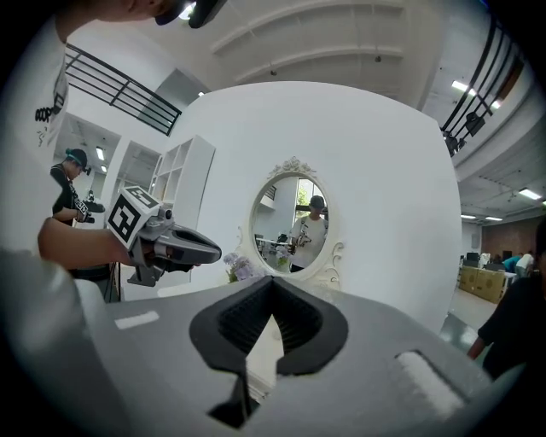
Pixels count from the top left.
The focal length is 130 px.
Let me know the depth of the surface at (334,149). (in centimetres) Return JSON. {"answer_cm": 64.1}
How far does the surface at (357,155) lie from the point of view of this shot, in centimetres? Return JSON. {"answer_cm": 58.4}
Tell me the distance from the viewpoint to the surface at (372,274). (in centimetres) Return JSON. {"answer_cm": 48.3}
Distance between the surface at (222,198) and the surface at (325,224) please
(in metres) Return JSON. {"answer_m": 0.764}
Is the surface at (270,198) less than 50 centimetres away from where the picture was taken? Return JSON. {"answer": false}
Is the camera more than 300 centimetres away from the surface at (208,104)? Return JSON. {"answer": false}
